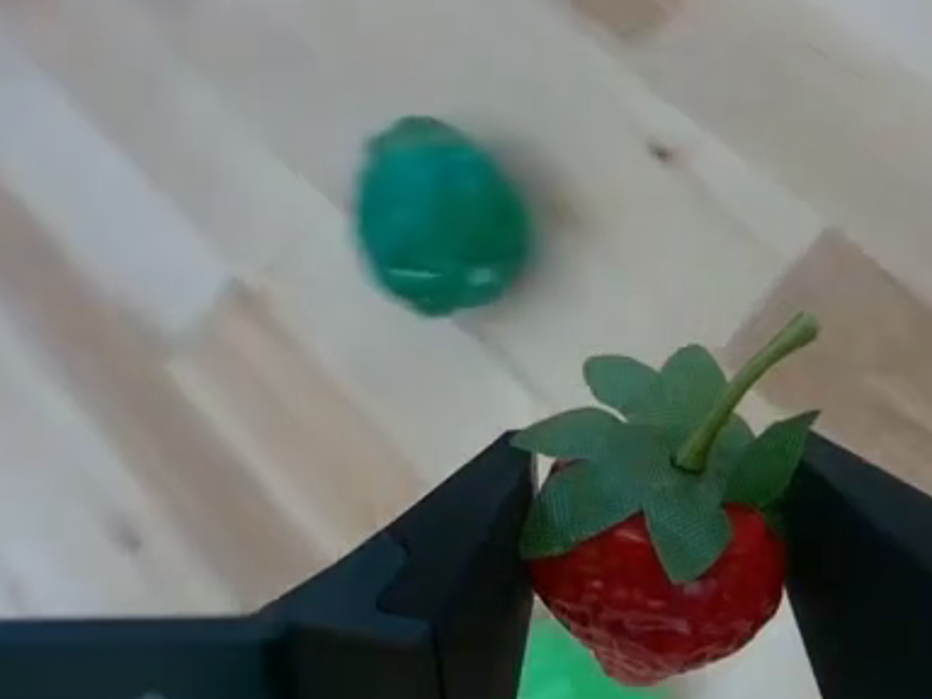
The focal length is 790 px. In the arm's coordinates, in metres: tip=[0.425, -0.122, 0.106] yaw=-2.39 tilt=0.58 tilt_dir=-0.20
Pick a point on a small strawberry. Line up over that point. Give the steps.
Small strawberry: at (654, 549)
Where the gripper would land: (651, 463)
Gap right in the picture ~ 0.006 m
Gap up in the picture ~ -0.008 m
Picture right, in the arm's axes = (cos(yaw), sin(yaw)) = (cos(-2.39), sin(-2.39)) = (-0.731, -0.683)
Picture up, in the arm's axes = (-sin(yaw), cos(yaw)) = (0.683, -0.731)
Move = gap right * picture right + gap up * picture up = 0.006 * (-0.731, -0.683) + (-0.008) * (0.683, -0.731) = (-0.010, 0.002) m
Goal = tip + move = (0.425, -0.122) + (-0.010, 0.002) = (0.415, -0.120) m
Length of the move = sqrt((-0.010)**2 + 0.002**2) = 0.010 m
Lined up before moving (within 0.02 m)? 0.010 < 0.02, so yes
